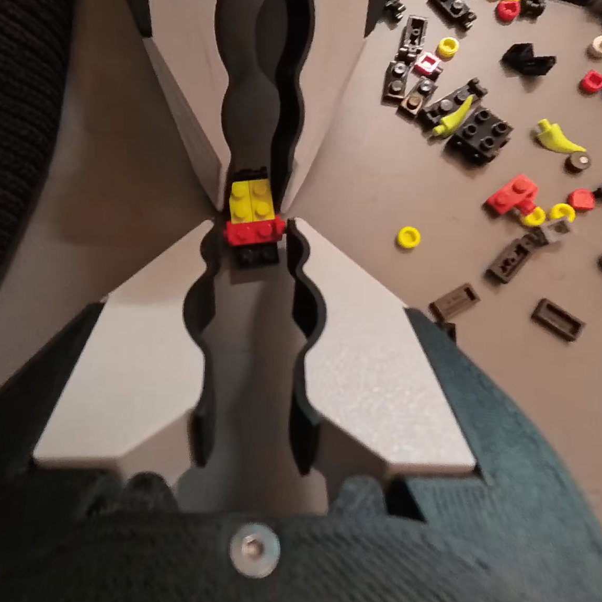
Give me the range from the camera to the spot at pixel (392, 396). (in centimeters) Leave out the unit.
7.8
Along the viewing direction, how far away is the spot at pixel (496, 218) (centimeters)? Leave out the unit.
16.9
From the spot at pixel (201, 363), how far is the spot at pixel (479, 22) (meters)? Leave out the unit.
0.189
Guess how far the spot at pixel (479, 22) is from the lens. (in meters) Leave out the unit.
0.178
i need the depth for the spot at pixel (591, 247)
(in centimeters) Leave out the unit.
17.0
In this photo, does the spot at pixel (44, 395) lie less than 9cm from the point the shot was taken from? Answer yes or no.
Yes.
